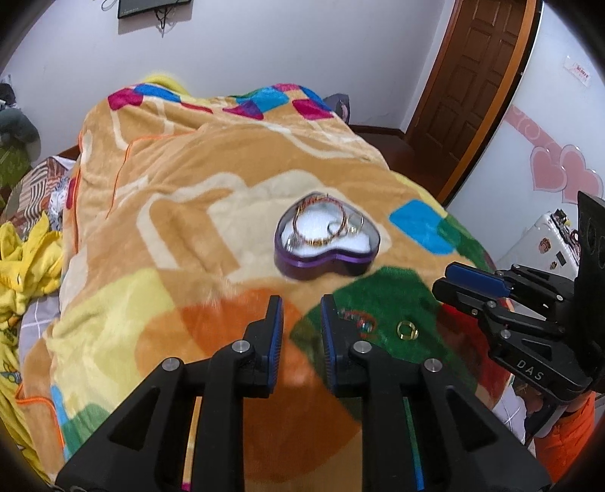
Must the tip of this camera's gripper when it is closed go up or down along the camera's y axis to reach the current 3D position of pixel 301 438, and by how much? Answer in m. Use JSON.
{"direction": "down", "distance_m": 0.087}

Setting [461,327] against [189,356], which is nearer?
[189,356]

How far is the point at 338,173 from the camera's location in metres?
0.335

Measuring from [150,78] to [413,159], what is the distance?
6.734 ft

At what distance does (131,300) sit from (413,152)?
2.276 metres

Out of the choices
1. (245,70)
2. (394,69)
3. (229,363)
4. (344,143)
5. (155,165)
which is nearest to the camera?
(229,363)

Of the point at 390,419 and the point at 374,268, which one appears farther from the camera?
the point at 374,268

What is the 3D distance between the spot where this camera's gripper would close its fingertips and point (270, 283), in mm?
72

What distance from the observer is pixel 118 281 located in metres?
0.145

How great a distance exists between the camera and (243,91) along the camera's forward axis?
118.3cm

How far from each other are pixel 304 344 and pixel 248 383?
0.362ft

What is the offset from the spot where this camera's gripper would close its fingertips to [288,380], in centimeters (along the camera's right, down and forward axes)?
(-0.9, 5.5, 0.4)

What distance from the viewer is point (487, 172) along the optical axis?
0.860m

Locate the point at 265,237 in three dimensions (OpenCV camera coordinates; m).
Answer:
(-0.040, -0.007, 0.244)

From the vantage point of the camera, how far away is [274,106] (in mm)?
625

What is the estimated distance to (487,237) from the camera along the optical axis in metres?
0.931

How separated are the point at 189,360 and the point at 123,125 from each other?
1.752 ft

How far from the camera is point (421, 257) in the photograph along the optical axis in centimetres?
25.1

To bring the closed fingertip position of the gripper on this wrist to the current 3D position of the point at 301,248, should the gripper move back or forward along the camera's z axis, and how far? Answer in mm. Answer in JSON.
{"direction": "forward", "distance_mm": 80}

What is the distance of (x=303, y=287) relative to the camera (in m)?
0.209

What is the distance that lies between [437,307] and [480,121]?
181.7 centimetres

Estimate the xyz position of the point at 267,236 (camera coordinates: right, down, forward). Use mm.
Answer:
(-38, -8, 246)

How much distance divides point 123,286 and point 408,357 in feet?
0.811

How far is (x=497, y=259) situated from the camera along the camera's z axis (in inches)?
34.87

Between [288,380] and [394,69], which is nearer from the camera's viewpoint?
[288,380]

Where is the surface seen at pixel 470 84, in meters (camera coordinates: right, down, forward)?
(1.294, -1.230, 1.111)

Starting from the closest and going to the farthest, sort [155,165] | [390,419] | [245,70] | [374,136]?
[390,419]
[155,165]
[245,70]
[374,136]
